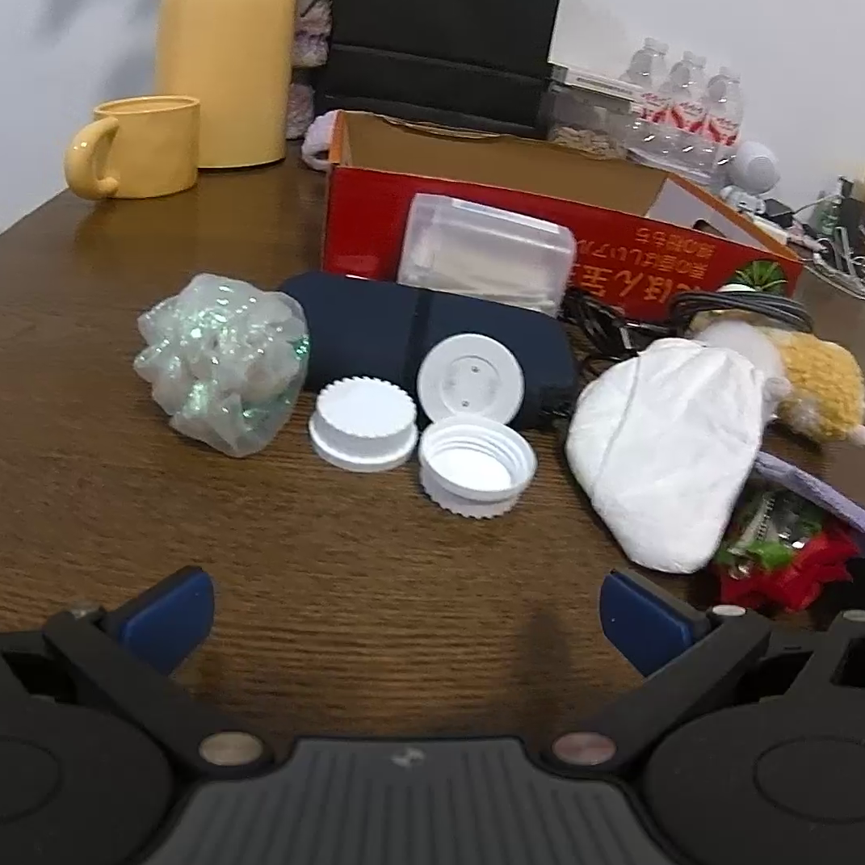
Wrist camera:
**Which is farther from the spot the photo was taken from, the black paper bag at (449, 10) or the yellow thermos jug?
[a] the yellow thermos jug
[b] the black paper bag**
b

**Give me the direct distance from the round dark wooden table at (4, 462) to the red artificial flower at (794, 572).
[a] 49.7 centimeters
[b] 28.4 centimeters**
b

**Edge to edge, how wide is the round disc?
[a] 4.1 centimeters
[b] 12.7 centimeters
[c] 7.2 centimeters**
a

**What distance separates the round disc from the camera?
[a] 22.9 centimeters
[b] 44.5 centimeters
[c] 86.4 centimeters**
a

**Which is farther out, the yellow mug or the white cloth bag at (667, 454)?
[a] the white cloth bag
[b] the yellow mug**
b

